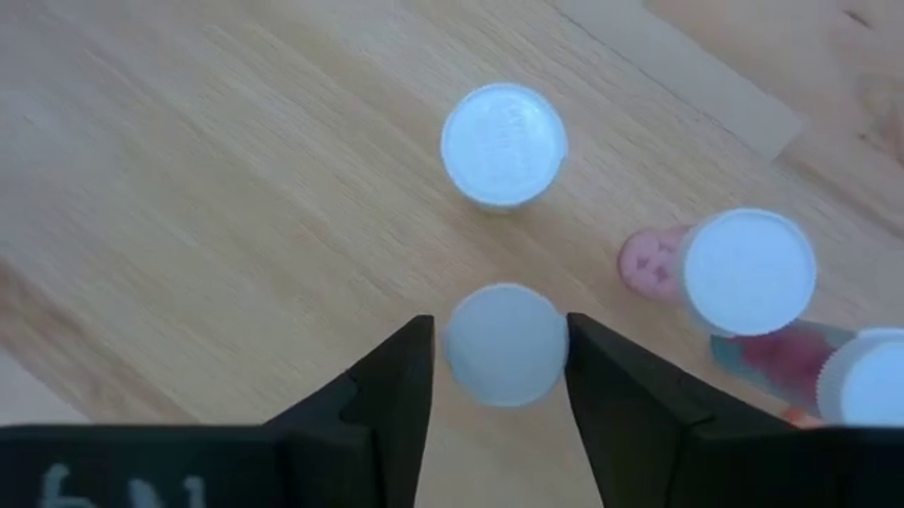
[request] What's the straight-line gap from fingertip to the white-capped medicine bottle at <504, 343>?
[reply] 1.4 cm
